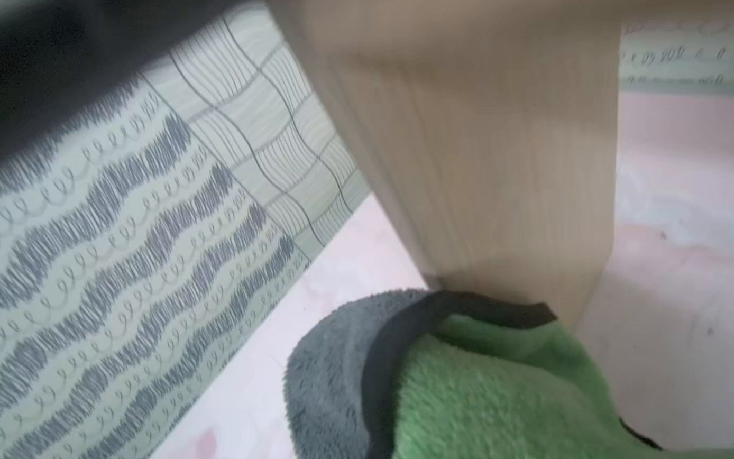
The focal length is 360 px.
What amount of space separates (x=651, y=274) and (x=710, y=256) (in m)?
0.038

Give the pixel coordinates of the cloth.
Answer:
(477,412)

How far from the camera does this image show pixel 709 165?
0.258 metres

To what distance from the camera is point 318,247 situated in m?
0.491

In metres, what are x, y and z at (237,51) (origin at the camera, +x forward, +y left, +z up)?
(0.363, 0.125, 0.162)

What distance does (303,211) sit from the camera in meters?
0.463

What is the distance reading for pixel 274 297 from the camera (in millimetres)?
471

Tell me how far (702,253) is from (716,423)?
0.107 m

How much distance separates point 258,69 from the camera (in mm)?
379

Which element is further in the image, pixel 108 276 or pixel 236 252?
pixel 236 252

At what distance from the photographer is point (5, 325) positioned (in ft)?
1.036

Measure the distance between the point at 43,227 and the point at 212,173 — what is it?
0.132 metres

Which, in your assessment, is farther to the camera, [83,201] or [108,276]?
[108,276]

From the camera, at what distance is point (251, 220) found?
1.380 feet

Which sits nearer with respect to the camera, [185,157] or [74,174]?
[74,174]

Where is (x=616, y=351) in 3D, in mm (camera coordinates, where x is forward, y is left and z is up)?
(217, -164, -75)

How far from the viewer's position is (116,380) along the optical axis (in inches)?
14.95

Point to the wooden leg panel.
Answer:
[493,165]

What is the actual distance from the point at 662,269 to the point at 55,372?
506 millimetres
